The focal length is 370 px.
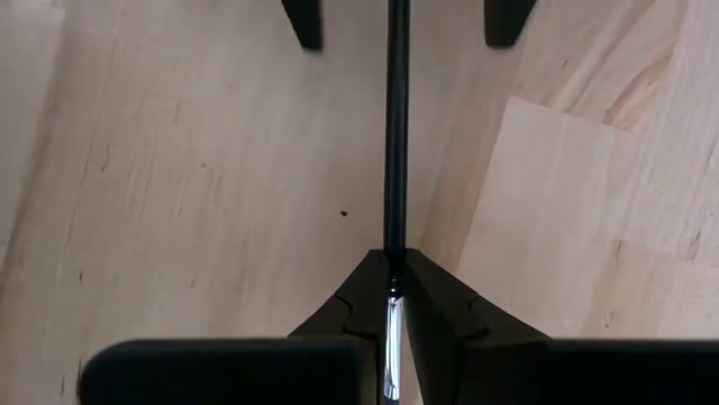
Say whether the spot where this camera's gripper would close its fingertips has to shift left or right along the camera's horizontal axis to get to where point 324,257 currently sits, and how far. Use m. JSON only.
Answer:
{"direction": "left", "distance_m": 0.022}

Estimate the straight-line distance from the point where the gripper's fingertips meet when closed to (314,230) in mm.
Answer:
28

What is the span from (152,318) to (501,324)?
10.5 centimetres

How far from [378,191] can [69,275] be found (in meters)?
0.100

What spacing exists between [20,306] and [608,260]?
187 mm

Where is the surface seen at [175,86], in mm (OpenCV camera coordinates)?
(-57, -37, 111)

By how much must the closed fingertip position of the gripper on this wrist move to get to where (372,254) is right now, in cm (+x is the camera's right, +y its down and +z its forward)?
(-0.7, -0.5, -0.8)

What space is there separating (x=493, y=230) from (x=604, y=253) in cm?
3.8

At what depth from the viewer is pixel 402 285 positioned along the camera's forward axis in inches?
3.94

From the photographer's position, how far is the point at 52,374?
0.114 m

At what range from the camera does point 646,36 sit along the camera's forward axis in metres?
0.114

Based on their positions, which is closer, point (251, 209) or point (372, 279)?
point (372, 279)

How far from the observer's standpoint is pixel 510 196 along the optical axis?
0.377 feet

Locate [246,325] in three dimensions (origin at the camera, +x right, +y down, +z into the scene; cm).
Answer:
(-3.7, 3.8, 11.5)

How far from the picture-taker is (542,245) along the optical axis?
11.6 cm

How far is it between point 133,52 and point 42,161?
44mm

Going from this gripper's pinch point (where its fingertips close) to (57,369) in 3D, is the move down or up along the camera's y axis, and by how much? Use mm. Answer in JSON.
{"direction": "down", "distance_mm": 33}

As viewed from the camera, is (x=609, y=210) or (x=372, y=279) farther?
(x=609, y=210)

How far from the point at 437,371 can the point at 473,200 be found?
0.193ft

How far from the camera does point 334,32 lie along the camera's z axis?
0.365 feet

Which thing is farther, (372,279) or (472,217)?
(472,217)

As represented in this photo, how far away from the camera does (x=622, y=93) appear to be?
11.4 centimetres

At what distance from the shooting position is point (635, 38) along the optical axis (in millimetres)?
113

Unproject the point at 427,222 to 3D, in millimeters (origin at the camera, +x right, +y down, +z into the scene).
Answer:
(20, 5, 115)

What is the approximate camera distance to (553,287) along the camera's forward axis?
117 mm
